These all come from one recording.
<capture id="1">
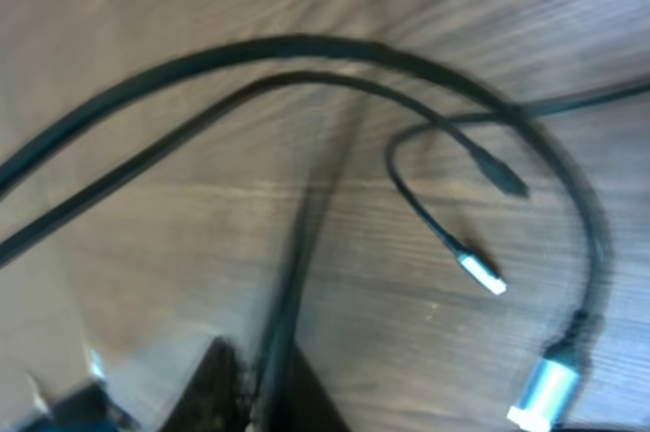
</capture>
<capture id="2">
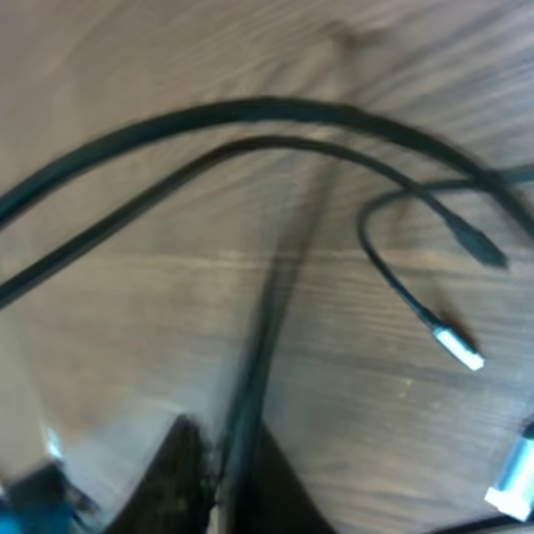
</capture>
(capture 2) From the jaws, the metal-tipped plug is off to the right as seen in the photo.
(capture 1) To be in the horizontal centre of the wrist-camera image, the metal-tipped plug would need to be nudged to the left.
